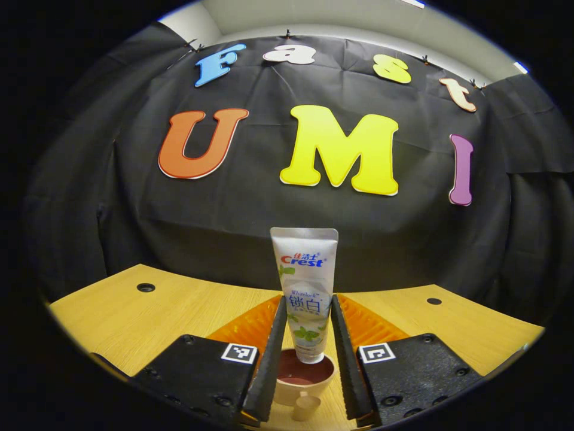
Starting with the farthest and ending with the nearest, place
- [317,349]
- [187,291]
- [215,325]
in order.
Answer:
[187,291] > [215,325] > [317,349]

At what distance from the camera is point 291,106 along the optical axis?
507mm

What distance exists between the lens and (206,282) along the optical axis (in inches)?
19.29

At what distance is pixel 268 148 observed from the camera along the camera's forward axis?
512 mm

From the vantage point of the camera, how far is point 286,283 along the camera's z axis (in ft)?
0.403

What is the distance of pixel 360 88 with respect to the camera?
0.488 meters

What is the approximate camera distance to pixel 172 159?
49.3 centimetres

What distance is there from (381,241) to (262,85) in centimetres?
70.7

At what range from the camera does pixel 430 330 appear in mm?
246

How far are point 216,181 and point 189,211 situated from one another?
126 mm

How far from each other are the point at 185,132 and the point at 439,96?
996 mm

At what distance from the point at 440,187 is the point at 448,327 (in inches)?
18.62

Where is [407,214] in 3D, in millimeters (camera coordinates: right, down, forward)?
(347, -7, 475)

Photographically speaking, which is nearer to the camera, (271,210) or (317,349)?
(317,349)

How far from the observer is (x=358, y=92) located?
48.8 centimetres

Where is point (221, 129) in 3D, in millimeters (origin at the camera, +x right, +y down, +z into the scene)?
(-210, -299, 511)

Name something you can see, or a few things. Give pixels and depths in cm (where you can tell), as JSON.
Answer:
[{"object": "beige cup", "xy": [291, 392]}, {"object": "white toothpaste tube", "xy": [305, 281], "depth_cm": 11.7}]
